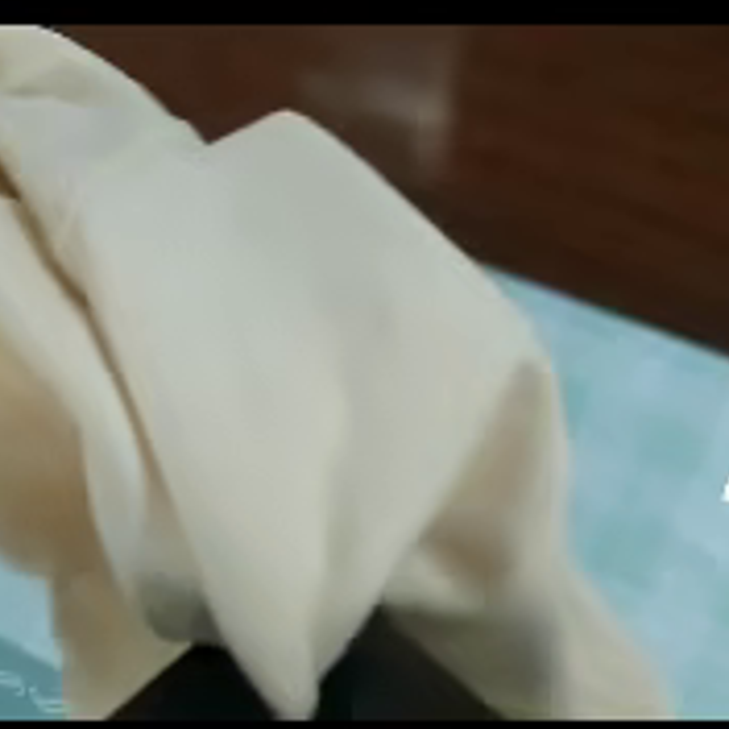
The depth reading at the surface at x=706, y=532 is 56 cm.
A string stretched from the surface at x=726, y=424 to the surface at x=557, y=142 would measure 21 cm.
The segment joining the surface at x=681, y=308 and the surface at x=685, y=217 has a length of 6 cm.
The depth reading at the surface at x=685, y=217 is 64 cm.
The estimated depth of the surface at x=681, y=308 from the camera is 63 cm.
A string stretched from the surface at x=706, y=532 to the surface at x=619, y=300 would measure 16 cm.
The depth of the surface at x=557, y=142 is 65 cm.
